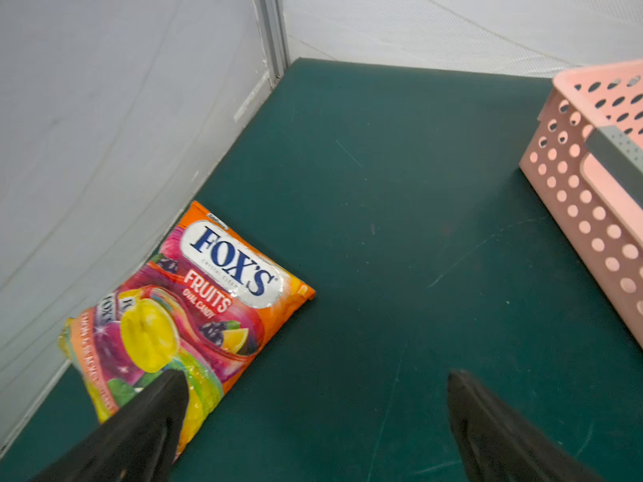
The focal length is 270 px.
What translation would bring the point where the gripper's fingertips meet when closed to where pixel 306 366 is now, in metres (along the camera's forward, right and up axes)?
(0.095, -0.009, -0.034)

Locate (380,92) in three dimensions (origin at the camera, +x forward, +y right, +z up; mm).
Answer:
(361, 79, 187)

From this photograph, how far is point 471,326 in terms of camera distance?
19.6 centimetres

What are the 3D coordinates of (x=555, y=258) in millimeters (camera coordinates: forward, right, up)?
(216, 185, -13)

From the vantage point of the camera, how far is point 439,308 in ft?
0.671

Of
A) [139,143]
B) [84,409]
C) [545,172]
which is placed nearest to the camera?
[84,409]

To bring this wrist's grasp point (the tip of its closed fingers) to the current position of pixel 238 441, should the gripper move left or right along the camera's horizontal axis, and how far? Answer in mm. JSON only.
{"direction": "left", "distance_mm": 50}

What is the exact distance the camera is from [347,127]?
1.081ft

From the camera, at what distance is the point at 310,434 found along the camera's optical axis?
6.71 inches

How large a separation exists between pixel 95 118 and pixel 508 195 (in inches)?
15.07

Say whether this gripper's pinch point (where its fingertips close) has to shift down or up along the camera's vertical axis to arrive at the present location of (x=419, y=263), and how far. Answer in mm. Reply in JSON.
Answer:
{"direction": "up", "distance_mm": 31}

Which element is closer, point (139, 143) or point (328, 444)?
point (328, 444)

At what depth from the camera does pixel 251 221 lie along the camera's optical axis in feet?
0.871

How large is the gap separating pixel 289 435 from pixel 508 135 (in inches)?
13.17

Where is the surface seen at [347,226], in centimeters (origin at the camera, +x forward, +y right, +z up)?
(25.2, 2.4, 1.3)

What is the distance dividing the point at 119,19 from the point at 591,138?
0.389 meters

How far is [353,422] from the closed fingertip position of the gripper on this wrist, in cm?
9.8

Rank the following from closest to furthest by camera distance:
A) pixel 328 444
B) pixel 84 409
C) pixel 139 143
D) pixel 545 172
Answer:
pixel 328 444
pixel 84 409
pixel 545 172
pixel 139 143

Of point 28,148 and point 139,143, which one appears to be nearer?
point 28,148

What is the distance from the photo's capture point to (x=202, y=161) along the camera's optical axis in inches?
14.54

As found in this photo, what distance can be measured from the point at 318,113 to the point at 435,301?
0.261 m

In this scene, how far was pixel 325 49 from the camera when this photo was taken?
1.422 feet

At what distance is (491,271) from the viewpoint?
21.6 centimetres

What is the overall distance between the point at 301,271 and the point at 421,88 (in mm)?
290

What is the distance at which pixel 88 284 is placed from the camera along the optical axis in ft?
0.870

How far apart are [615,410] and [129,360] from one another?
300mm

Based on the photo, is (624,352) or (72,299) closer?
(624,352)
